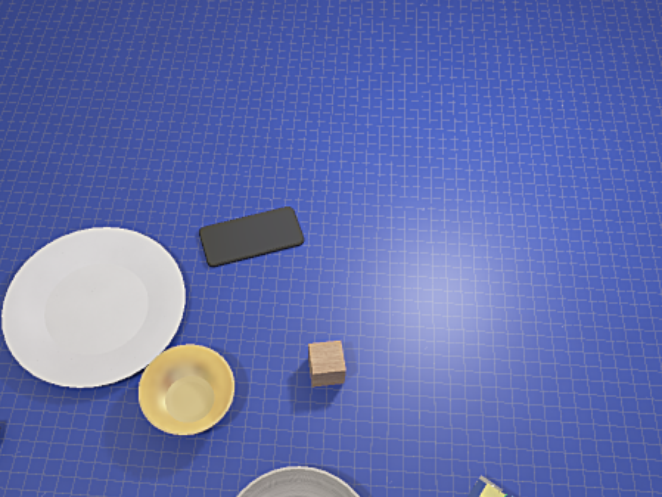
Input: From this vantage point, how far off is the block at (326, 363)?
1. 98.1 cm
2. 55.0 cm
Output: 1
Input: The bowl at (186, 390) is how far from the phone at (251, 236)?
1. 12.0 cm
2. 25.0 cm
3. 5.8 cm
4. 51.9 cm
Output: 2
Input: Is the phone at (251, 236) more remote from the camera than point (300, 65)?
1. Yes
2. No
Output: 2
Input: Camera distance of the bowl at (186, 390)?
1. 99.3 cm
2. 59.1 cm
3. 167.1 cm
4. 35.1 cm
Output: 1
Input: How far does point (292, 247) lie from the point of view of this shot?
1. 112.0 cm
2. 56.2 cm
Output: 1
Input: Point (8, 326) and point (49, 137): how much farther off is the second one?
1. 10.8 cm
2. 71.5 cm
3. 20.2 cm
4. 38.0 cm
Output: 3
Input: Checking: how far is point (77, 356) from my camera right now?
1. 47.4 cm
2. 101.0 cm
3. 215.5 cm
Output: 2
